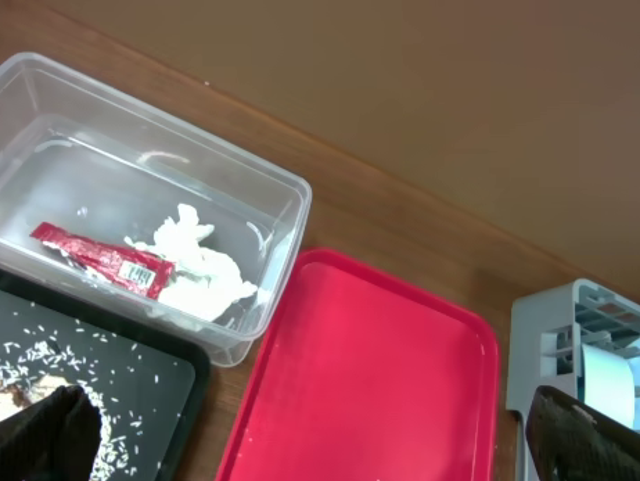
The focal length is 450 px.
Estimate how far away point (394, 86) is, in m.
0.55
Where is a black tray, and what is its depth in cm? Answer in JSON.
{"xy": [178, 363], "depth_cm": 45.4}
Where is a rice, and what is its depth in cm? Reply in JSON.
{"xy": [22, 372], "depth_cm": 40.5}
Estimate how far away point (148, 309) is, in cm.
40.4
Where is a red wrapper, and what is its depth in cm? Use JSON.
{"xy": [100, 261], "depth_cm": 43.7}
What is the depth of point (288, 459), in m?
0.45
